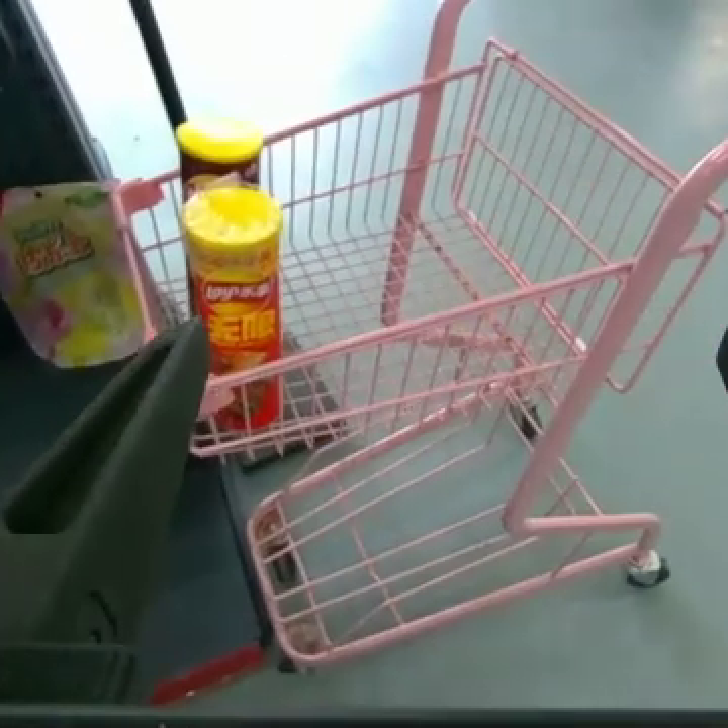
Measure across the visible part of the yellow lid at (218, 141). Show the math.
Physical size ≈ 6.5 cm
Endpoints: (178, 141), (261, 141)
Apparent size = 261 - 178 = 83 px
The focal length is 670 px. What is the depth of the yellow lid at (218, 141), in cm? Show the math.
Distance = focal length · physical size / apparent size = 670 · 6.5 / 83 = 52.5 cm
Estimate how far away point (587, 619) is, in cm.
112.7
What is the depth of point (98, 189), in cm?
70.5
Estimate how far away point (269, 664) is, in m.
1.030
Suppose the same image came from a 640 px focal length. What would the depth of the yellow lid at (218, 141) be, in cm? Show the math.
Distance = focal length · physical size / apparent size = 640 · 6.5 / 83 = 50.1 cm
